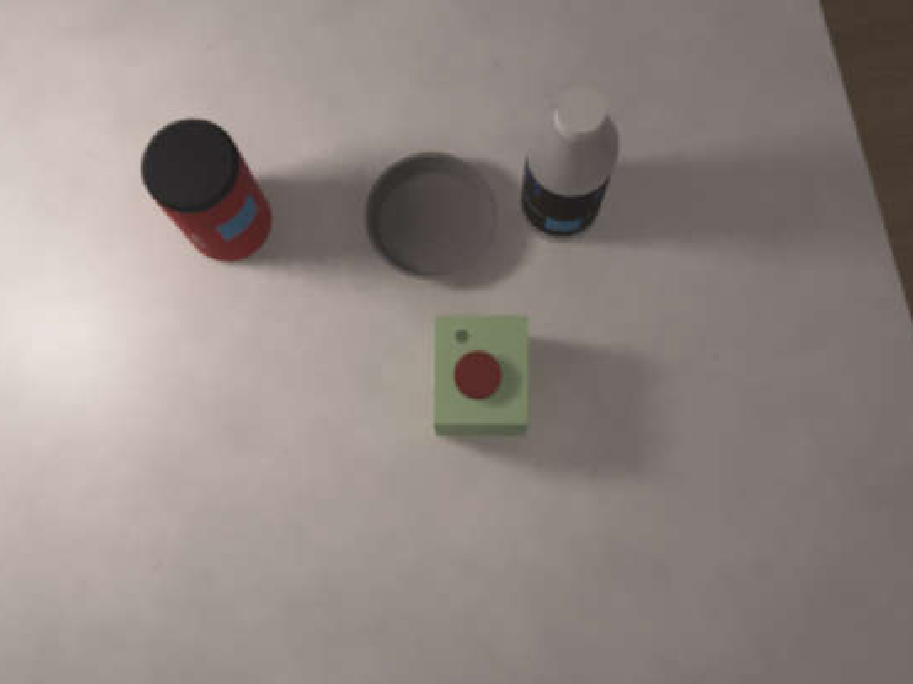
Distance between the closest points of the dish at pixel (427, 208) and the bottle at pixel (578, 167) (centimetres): 2
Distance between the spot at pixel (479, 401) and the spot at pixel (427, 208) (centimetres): 17
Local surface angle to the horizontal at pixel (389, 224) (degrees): 1
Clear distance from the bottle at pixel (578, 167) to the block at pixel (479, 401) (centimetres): 7
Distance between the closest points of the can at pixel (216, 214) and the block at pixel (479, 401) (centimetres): 15
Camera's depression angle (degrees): 78
